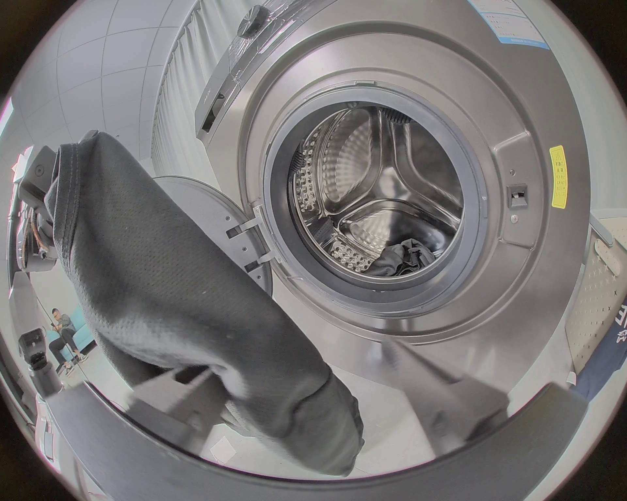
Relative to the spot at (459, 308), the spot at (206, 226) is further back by 114 mm.
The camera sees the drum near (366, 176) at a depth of 434 mm.
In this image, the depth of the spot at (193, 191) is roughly 265 mm.
